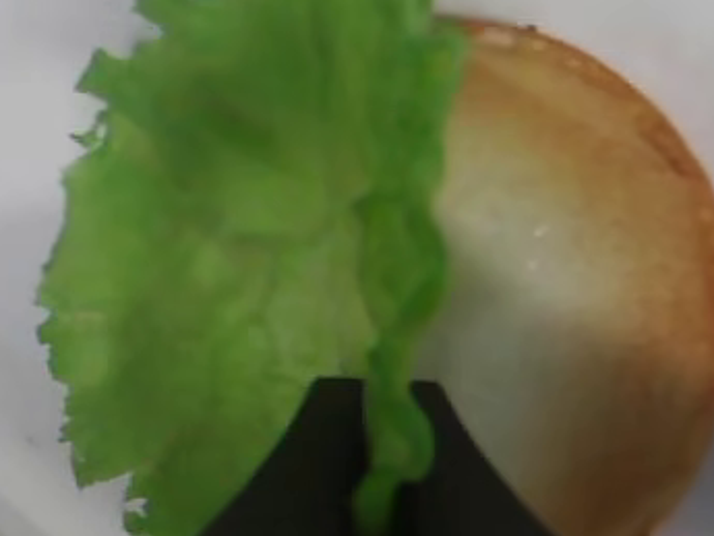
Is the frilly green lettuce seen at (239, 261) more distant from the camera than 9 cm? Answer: Yes.
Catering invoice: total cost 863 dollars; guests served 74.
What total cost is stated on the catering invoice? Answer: The total cost stated on the invoice is 863 dollars.
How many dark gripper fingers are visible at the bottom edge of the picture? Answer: Two
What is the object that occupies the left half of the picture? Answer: A lettuce leaf
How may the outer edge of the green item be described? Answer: Frilly and jagged
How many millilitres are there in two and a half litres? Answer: There are 2,500 millilitres in two and a half litres.
